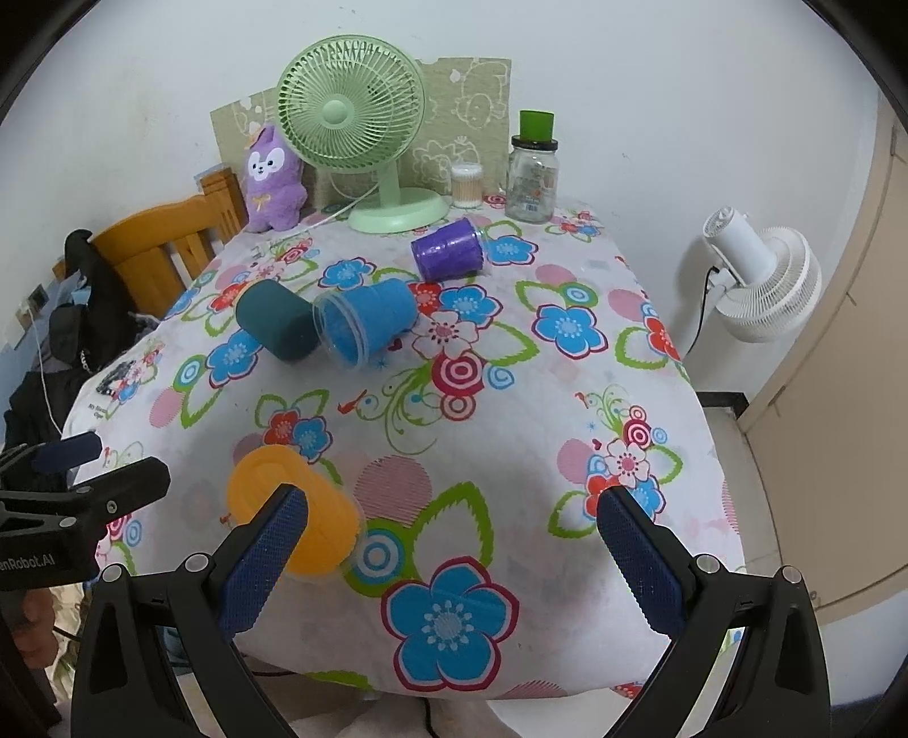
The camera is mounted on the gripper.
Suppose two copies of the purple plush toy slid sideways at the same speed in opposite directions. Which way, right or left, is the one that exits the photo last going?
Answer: right
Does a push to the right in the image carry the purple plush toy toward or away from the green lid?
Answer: toward
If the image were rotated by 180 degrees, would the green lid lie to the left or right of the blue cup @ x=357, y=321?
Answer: left
